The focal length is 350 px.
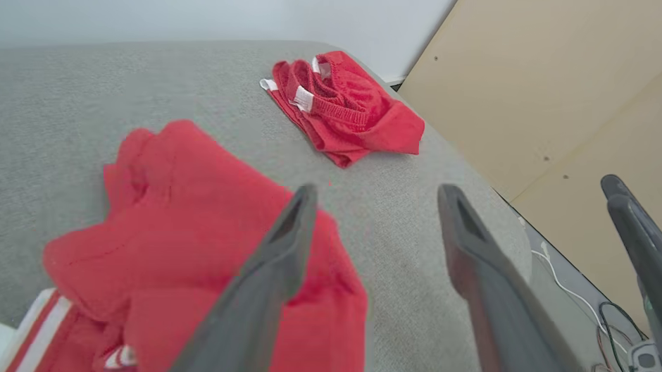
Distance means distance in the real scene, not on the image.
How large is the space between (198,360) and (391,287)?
0.272 metres

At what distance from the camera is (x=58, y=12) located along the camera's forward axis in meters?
0.402

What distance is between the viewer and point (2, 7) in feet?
1.191

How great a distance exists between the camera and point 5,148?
233 millimetres

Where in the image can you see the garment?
(191, 211)

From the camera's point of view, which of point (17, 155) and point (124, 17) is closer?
point (17, 155)

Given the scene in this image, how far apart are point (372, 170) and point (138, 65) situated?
0.849 ft

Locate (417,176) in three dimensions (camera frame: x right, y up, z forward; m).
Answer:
(0.116, 0.012, 0.451)

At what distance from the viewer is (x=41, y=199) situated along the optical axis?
22.4 centimetres

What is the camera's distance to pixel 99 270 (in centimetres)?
20.6

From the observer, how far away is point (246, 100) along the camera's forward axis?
0.376 meters

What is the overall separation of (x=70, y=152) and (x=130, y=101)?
7.3 centimetres

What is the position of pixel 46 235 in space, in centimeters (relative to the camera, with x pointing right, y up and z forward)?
(-16.2, -2.8, 21.4)

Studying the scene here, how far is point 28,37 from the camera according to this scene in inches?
15.79

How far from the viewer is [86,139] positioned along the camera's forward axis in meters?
0.263

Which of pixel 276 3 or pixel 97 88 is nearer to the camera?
pixel 97 88

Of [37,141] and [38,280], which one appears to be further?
[37,141]

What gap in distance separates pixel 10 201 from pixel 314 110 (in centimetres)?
24.0
